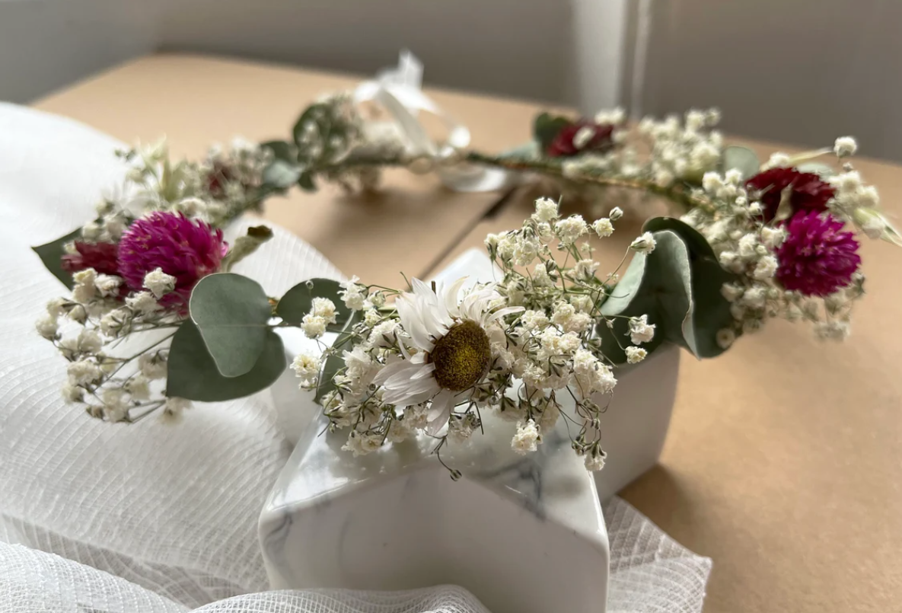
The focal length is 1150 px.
Measured from the camera, is the green eucalyptus leaf seen at column 700, row 288 farther than the white daisy flower seen at column 440, row 348?
(A) No
(B) Yes
(B) Yes
Using depth, how far is the white daisy flower seen at column 440, row 348 from the eucalyptus leaf seen at column 670, row 293?
(A) 23 mm
(B) 82 mm
(C) 44 mm
(B) 82 mm
Is it the eucalyptus leaf seen at column 670, row 293 or the surface at column 609, row 251 that's farther from the camera?
(A) the surface at column 609, row 251
(B) the eucalyptus leaf seen at column 670, row 293
(A) the surface at column 609, row 251
Please report the distance between the lens and the surface at column 347, row 507.
(A) 331 mm
(B) 159 mm
(A) 331 mm
From where this photo was taken, how far away is the surface at column 211, row 502?
(A) 196 mm
(B) 1351 mm
(C) 709 mm
(D) 373 mm
(D) 373 mm
If you measured straight from the green eucalyptus leaf seen at column 700, row 288 to the surface at column 347, row 507 with a ruler, what would you get?
(A) 138 mm
(B) 14 mm
(C) 30 mm
(D) 65 mm
(A) 138 mm
Work out how far the surface at column 609, row 251 is from the surface at column 545, row 290.
(A) 264 mm
(B) 164 mm
(B) 164 mm
Distance of the surface at column 545, row 290 from the lens?
(A) 339 mm
(B) 616 mm
(A) 339 mm
